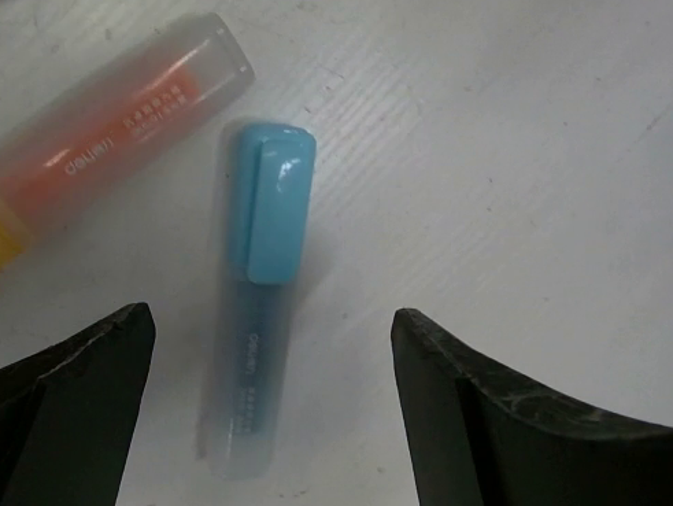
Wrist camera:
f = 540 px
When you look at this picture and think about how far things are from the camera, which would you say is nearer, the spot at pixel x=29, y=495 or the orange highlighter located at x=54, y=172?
spot at pixel x=29, y=495
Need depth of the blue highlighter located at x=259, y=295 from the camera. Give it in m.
0.161
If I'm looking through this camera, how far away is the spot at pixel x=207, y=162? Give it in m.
0.158
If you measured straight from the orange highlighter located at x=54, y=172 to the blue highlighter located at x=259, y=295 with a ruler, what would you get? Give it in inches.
2.6
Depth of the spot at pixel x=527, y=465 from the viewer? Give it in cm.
6.8
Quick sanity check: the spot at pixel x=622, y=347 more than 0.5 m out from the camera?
nope
